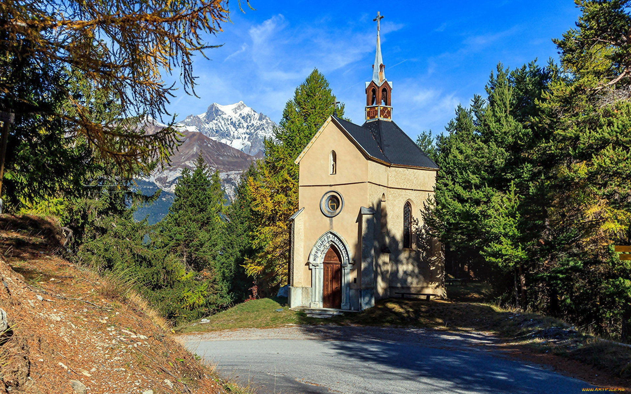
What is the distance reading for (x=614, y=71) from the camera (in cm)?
1984

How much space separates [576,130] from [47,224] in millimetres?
19220

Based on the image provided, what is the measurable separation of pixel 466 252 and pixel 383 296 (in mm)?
15127

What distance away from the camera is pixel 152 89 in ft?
23.7

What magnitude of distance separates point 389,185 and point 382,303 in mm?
6854

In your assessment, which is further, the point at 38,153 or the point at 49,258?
the point at 38,153

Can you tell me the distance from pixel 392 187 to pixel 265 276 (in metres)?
19.2

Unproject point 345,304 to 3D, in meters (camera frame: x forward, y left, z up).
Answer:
(22.95, -1.60, -5.64)

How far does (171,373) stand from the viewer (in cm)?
589

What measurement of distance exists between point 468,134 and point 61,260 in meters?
32.2

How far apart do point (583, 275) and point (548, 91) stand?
841 cm

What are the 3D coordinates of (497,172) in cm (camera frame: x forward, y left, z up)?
(2211, -920, 122)

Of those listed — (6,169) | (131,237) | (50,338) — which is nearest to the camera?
(50,338)

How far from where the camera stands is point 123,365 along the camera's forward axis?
541 centimetres

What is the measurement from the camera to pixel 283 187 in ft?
103

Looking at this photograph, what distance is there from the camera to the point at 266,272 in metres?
34.8

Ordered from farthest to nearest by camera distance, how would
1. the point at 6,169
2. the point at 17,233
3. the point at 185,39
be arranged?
the point at 6,169, the point at 17,233, the point at 185,39

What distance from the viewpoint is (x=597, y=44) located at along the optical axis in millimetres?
19484

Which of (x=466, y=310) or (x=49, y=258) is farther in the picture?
(x=466, y=310)

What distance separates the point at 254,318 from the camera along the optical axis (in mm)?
22141

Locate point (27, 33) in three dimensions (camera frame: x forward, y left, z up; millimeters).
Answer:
(5887, 3881, 2203)

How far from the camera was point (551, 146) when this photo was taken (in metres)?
19.6

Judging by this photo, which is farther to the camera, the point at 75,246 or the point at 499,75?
the point at 499,75
